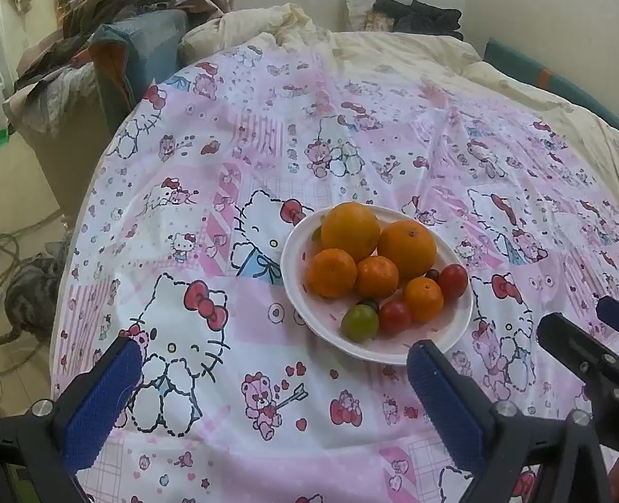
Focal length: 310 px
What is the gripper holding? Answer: Nothing.
Compute the depth of the spot located at <118, 40> in camera coordinates. [inches] Round it. Answer: approximately 12 inches
Give me the difference in range between pixel <403, 104> and pixel <288, 239>, the first being farther. [inches] Round it. Answer: approximately 12 inches
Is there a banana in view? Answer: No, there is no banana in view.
What is the distance between the camera and the white plate located at <298, 250>? [inches] Round it. Answer: approximately 12 inches
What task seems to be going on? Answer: Picking or placing fruit.
Not the pixel distance, the real one: how far is the spot located at <118, 40> from pixel <267, 60>? [inches] Round it. Answer: approximately 15 inches
